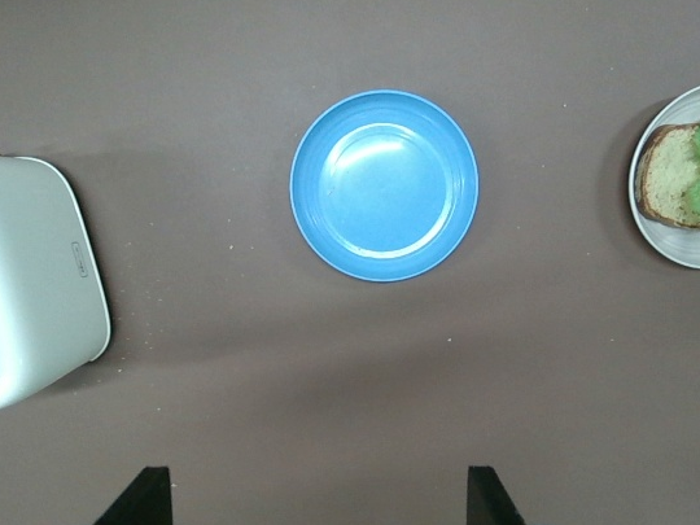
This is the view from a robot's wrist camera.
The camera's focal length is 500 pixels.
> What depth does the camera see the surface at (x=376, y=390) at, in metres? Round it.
Roughly 0.59 metres
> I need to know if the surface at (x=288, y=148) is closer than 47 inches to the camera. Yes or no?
Yes
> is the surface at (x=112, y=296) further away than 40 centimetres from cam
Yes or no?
Yes
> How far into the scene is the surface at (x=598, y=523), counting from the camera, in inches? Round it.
Roughly 24 inches
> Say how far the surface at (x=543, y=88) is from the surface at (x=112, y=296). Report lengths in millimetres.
Roughly 532 millimetres
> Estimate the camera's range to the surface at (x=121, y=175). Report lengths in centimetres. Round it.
Roughly 55 centimetres
